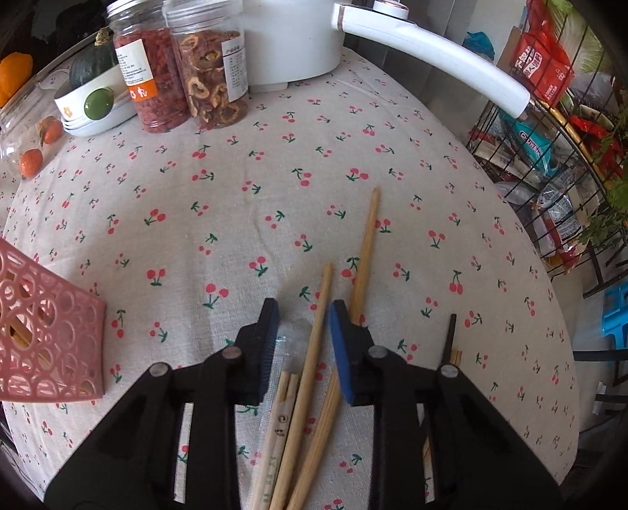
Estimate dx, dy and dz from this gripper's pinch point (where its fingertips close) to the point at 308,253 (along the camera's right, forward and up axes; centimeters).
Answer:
(0.3, 1.2, 3.1)

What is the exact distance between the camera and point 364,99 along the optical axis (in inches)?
8.97

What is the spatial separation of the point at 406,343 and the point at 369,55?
1.631ft

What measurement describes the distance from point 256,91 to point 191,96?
84mm

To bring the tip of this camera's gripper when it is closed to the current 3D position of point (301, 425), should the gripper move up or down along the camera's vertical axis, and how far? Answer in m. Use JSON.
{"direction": "down", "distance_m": 0.054}

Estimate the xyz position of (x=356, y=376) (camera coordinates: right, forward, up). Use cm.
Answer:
(1.8, 7.0, -4.3)

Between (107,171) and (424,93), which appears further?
(424,93)

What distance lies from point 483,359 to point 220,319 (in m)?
0.167

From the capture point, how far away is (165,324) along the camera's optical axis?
4.56 inches

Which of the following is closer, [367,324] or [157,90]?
[367,324]

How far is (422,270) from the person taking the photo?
0.463 feet

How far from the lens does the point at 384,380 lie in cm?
6.3

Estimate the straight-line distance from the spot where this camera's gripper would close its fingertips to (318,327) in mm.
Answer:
14

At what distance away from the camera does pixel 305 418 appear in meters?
0.099

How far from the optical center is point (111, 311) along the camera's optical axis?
4.47 inches

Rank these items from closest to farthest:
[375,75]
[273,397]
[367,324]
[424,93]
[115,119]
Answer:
1. [273,397]
2. [367,324]
3. [115,119]
4. [375,75]
5. [424,93]

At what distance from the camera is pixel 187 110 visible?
18.6cm

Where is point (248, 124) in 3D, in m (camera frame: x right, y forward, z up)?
(-0.049, 0.192, 0.110)

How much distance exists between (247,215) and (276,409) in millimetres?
115

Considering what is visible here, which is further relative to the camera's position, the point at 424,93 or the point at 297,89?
the point at 424,93

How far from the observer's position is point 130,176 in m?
0.159

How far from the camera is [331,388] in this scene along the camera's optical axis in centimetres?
10.5

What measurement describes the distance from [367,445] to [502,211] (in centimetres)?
22.3

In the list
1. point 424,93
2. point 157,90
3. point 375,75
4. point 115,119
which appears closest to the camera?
point 157,90

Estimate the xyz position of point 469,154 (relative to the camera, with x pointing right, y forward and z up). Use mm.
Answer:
(183, 206, 102)

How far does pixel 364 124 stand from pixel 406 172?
65 millimetres

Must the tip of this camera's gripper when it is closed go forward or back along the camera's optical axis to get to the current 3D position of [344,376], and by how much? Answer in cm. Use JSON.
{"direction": "back", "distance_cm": 5.4}
